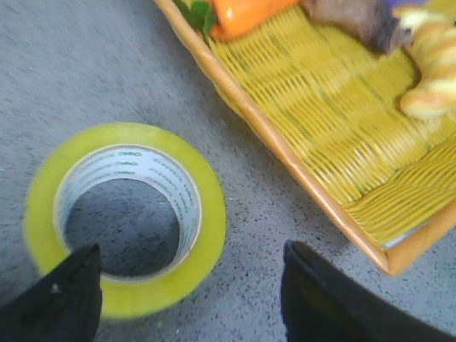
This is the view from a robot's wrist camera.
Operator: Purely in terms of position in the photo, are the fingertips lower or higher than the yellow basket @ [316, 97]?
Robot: The fingertips are lower in the photo.
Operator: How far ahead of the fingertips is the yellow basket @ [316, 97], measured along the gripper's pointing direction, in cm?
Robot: The yellow basket @ [316, 97] is 24.0 cm ahead.
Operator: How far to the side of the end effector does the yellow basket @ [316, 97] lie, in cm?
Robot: About 10.4 cm to the right.
